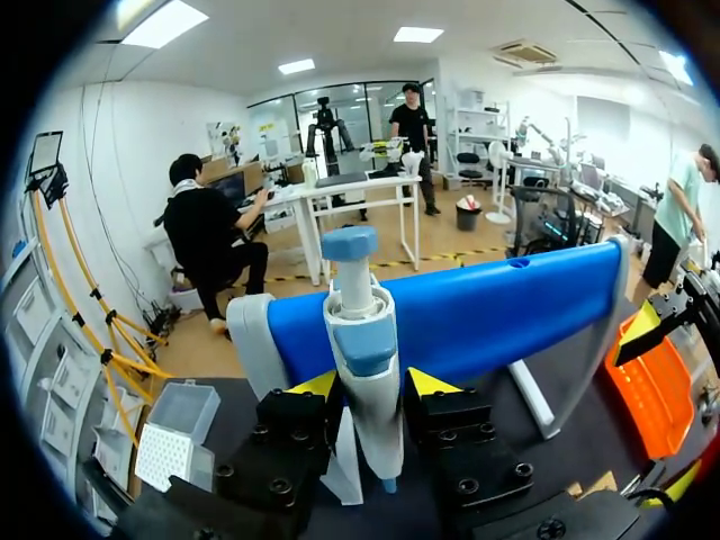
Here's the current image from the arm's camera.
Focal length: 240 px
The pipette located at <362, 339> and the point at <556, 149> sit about 2.79 meters from each other.
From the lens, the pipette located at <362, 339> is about 0.07 meters away.
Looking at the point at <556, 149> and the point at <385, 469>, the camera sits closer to the point at <385, 469>.
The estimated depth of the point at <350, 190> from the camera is 1.46 meters.
